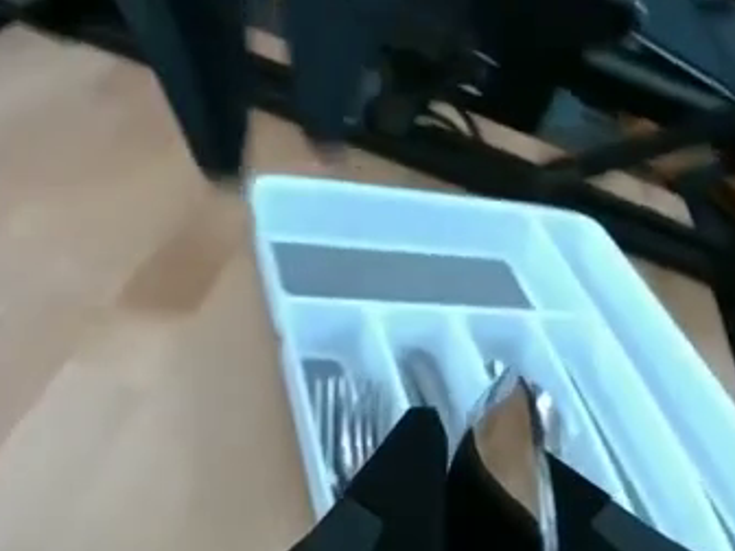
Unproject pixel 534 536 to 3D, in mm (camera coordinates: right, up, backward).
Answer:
(16, -25, -66)

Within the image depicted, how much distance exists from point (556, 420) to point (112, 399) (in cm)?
26.0

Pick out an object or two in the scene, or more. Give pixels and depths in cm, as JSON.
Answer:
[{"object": "shiny spoon", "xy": [512, 471], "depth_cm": 8.0}]

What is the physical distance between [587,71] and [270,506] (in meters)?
0.800

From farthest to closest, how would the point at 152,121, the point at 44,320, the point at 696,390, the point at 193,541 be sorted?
the point at 152,121 → the point at 696,390 → the point at 44,320 → the point at 193,541

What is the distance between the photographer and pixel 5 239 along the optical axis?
455 mm

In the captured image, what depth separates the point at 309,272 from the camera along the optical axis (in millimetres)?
519

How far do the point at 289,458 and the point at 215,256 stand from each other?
174mm

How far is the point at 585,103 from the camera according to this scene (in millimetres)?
992

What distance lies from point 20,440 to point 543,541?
13.79 inches

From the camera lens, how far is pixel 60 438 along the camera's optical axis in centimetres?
36.0

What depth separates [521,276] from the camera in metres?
0.592

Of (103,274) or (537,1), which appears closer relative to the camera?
(103,274)

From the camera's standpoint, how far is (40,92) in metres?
0.595

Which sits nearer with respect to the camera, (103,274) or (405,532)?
(405,532)

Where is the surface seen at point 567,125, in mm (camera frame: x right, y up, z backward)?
(283, 211, -1017)

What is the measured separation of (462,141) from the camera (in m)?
0.728

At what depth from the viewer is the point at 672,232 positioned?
2.363 feet
